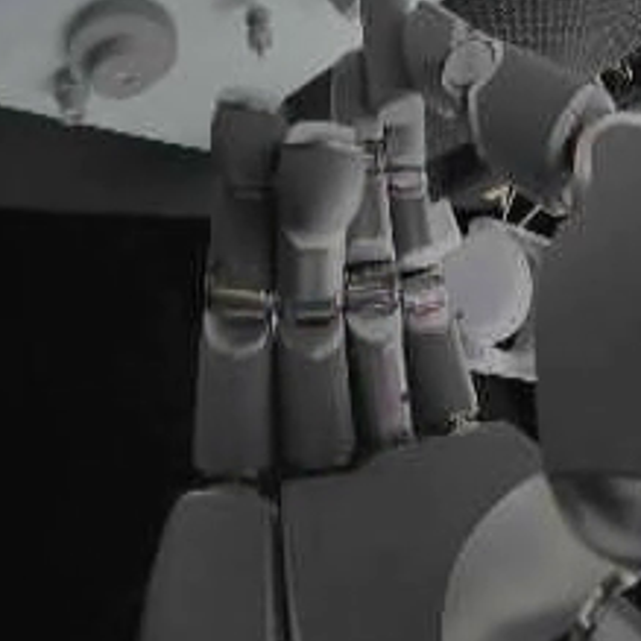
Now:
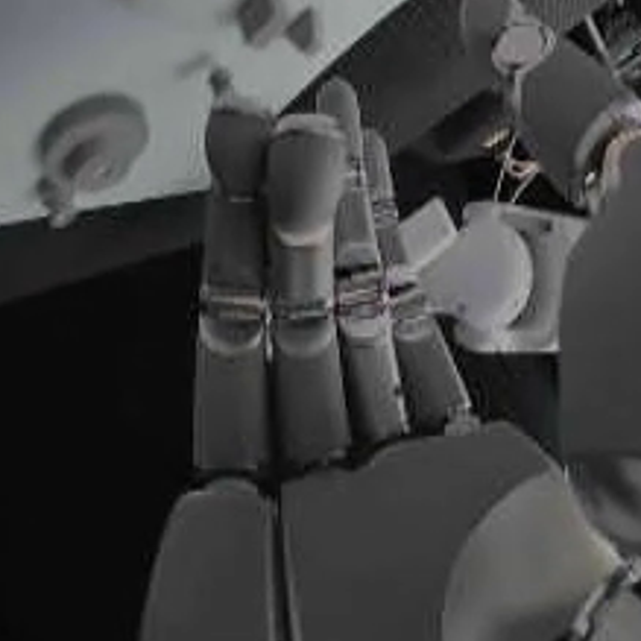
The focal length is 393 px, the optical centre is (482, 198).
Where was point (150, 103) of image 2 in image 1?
[184, 27]
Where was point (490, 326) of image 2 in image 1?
[485, 341]
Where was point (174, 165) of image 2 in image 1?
[194, 101]
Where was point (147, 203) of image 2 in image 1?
[156, 144]
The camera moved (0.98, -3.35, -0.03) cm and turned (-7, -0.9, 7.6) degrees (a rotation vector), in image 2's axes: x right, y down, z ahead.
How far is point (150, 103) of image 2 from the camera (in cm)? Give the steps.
Match in image 1: (184, 27)
Lens distortion: too large to triangulate
Depth by eye ~ 16.7 cm
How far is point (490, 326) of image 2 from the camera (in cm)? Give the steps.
Match in image 1: (485, 341)
Lens distortion: too large to triangulate
Depth by eye ~ 32.5 cm
